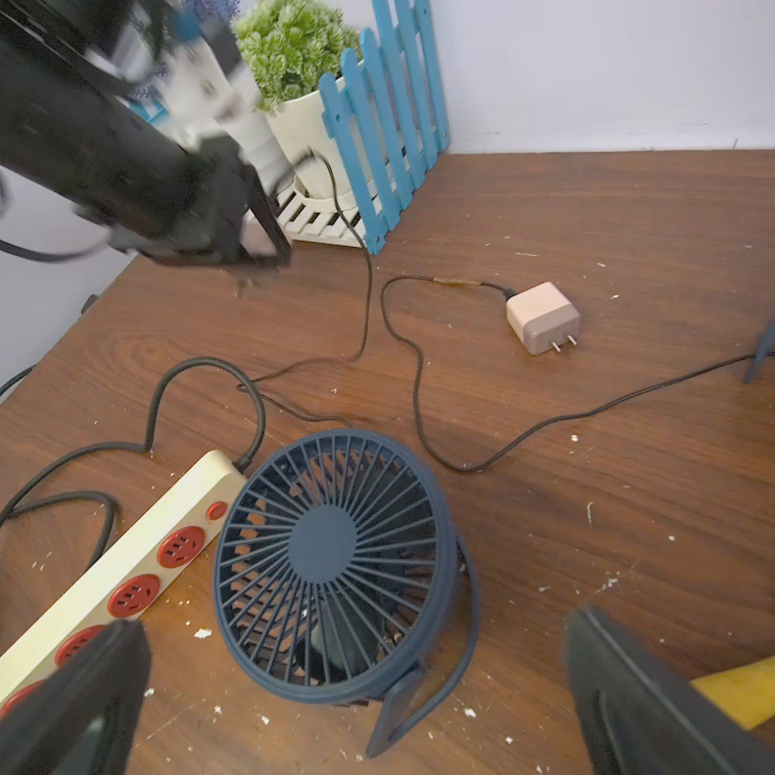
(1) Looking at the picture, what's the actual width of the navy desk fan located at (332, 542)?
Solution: around 162 mm
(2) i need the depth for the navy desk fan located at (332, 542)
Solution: around 216 mm
